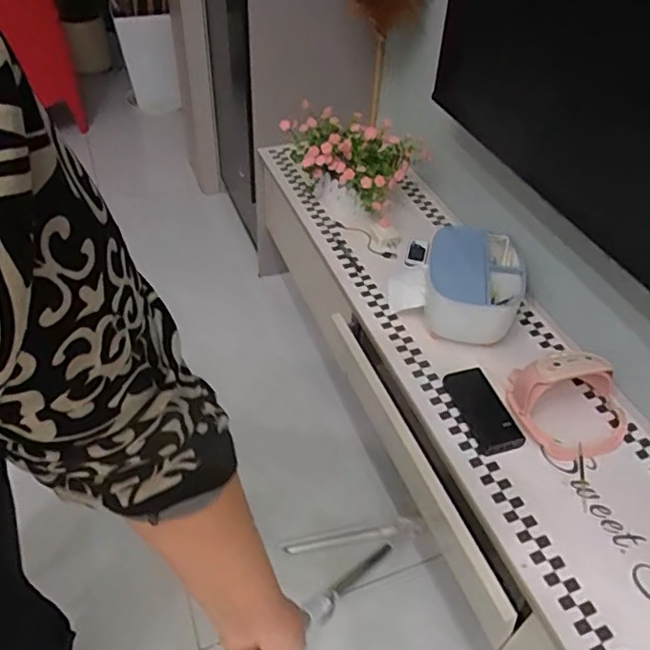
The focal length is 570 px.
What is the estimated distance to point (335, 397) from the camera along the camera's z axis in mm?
1384

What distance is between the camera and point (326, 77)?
1.240 m

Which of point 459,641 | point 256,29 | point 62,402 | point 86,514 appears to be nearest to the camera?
point 62,402

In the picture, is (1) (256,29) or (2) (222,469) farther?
(1) (256,29)

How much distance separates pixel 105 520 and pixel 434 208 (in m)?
0.942

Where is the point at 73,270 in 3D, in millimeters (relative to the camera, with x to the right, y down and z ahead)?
(-99, -21, 225)

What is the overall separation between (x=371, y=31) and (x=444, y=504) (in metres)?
0.915

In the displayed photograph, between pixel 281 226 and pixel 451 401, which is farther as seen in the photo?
pixel 281 226

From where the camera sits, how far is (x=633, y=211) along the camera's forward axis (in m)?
1.293

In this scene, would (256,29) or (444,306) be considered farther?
(256,29)

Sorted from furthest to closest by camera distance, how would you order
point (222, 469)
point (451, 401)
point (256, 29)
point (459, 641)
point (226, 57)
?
point (226, 57) → point (256, 29) → point (459, 641) → point (451, 401) → point (222, 469)

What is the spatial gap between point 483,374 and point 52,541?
0.892 m

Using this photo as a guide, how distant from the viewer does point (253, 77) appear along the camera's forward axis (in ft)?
4.397

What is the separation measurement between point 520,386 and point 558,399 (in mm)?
89

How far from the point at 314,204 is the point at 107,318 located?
3.339ft

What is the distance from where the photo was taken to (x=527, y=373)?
0.857 metres

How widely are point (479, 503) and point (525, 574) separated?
10.2cm

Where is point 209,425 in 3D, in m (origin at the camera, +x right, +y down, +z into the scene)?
(-0.077, 0.067, 0.384)

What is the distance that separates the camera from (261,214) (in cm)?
153.7

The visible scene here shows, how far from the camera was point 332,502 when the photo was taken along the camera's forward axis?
120.4 cm

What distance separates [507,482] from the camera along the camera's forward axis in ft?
2.625

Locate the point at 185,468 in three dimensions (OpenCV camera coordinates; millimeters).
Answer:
(-90, 92, 370)

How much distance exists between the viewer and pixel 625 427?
0.870 m
